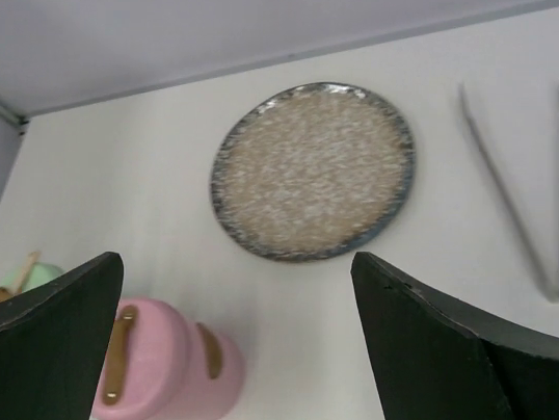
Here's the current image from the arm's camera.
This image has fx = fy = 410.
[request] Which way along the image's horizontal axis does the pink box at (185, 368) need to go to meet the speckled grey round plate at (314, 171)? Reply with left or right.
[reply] Right.
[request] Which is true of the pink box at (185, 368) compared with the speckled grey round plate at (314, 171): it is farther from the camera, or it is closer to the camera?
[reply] Closer.
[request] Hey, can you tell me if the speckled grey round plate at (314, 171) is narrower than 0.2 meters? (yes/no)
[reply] No.
